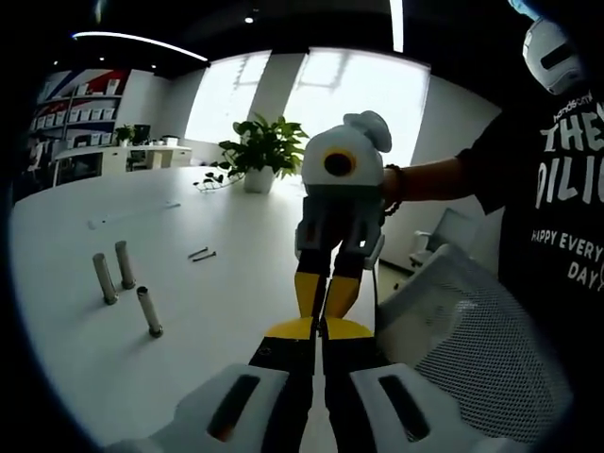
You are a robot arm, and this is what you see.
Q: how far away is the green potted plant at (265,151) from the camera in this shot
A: 779 mm.
